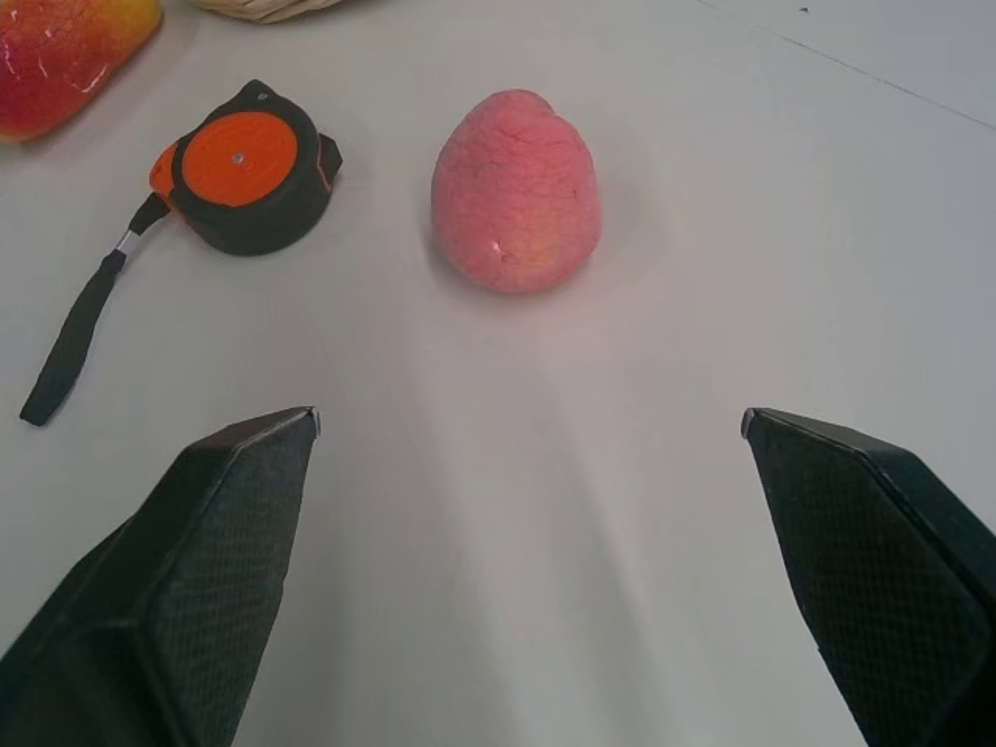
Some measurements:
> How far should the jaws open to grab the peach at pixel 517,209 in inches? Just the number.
2.4
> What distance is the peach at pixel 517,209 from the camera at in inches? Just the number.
7.8
